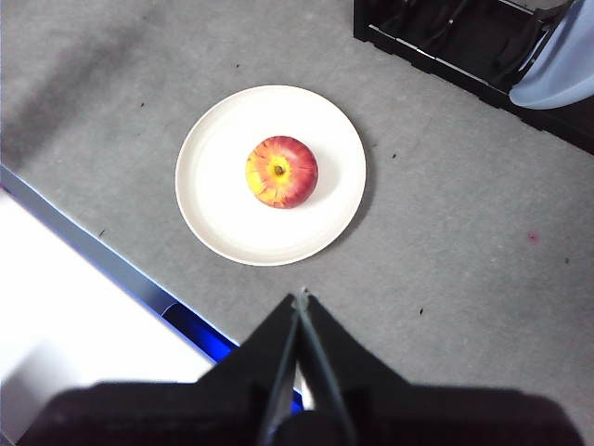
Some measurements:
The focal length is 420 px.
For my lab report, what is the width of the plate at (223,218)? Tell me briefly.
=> 19.9 cm, roughly.
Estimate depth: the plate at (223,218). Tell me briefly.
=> About 44.1 cm.
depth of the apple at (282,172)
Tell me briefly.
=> 39.9 cm.
